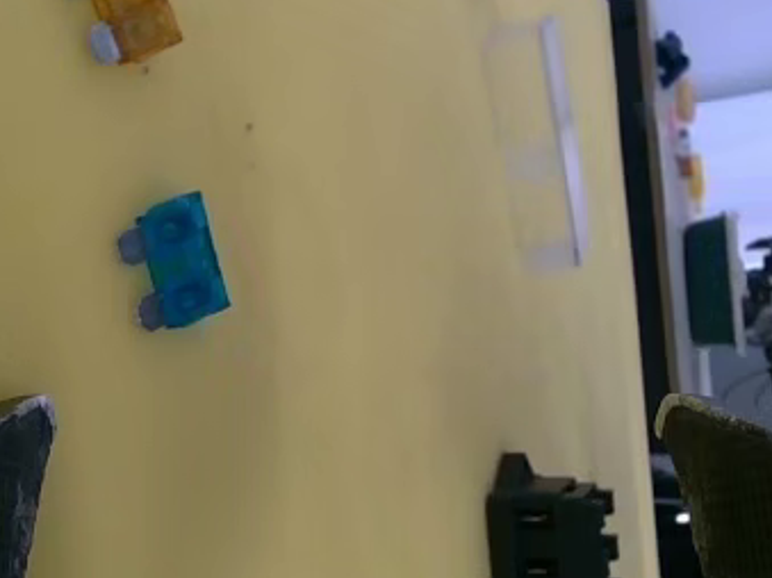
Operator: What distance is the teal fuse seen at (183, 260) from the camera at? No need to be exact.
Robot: 13 centimetres
